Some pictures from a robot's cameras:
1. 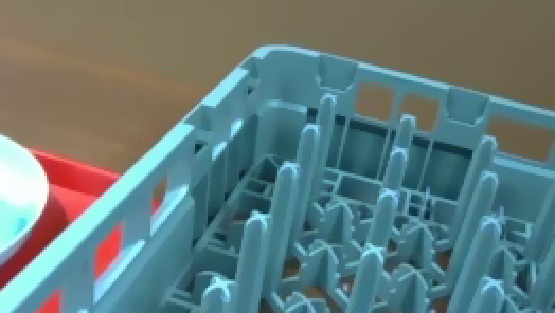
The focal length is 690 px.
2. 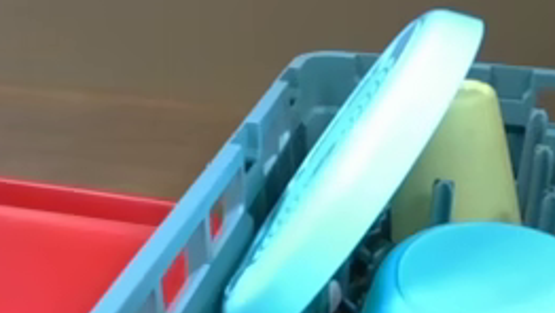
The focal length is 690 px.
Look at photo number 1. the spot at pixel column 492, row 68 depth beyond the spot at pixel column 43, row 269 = 32 cm
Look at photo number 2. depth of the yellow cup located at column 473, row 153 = 35 cm
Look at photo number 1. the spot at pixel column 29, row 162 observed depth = 45 cm
